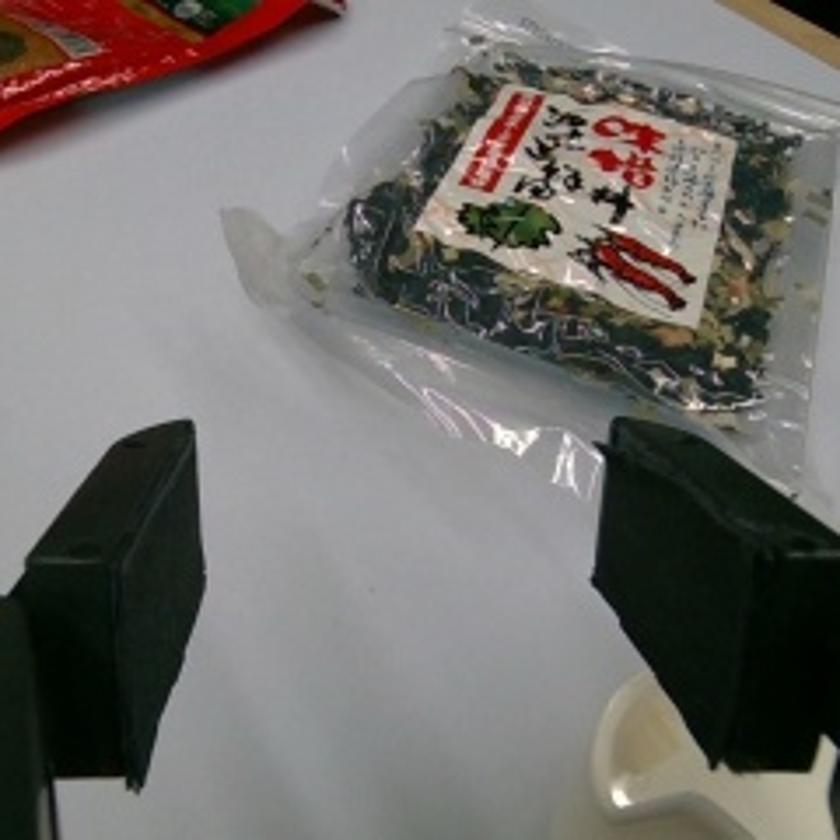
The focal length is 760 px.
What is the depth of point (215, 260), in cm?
27.6
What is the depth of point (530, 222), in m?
0.27
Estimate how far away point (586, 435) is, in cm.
22.9
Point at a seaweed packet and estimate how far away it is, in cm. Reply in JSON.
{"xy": [554, 260], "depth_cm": 25.8}
